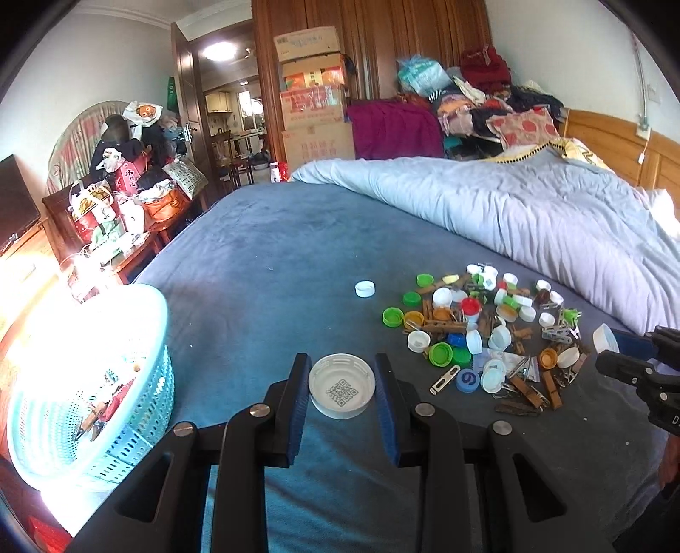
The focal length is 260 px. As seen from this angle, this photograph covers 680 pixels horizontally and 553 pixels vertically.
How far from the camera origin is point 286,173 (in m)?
1.714

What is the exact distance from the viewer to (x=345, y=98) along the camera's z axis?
138.7 cm

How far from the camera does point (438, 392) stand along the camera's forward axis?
28.0cm

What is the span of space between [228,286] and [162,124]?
77.72 inches

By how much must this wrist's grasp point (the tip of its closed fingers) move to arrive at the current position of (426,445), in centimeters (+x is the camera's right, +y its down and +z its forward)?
(2.7, 1.3, -6.3)

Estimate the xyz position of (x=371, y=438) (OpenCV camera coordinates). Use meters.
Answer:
(0.033, 0.154, 0.241)

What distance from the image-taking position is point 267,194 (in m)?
1.024

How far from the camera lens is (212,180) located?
7.815 feet

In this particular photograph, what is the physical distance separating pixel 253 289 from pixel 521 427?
488 mm

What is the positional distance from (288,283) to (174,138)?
2048 mm

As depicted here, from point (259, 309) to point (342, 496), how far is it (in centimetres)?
32.4

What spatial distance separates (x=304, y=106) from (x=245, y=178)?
9.504 ft

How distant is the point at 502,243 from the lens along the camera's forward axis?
49.9cm

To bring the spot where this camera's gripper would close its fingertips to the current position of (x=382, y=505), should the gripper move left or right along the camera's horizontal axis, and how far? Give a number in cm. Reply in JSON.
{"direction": "right", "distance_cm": 4.0}

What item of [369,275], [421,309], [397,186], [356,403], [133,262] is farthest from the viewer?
[133,262]

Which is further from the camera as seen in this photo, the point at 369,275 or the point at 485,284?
the point at 369,275

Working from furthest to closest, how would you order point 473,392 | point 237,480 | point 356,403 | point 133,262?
point 133,262, point 473,392, point 356,403, point 237,480

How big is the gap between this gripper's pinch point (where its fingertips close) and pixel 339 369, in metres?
0.020

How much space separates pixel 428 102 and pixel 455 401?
1.873 meters

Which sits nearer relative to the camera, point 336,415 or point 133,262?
point 336,415

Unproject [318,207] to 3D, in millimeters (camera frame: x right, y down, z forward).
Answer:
(-72, -278, 828)

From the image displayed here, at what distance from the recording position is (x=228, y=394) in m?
0.291

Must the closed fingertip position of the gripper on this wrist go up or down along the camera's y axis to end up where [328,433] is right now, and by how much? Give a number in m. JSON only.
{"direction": "down", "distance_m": 0.117}

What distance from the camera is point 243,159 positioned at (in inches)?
148.83

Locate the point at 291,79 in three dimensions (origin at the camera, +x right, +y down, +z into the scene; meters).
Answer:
(-0.326, -1.424, 1.299)

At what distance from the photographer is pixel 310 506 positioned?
180 millimetres

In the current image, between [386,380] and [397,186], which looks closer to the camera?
[386,380]
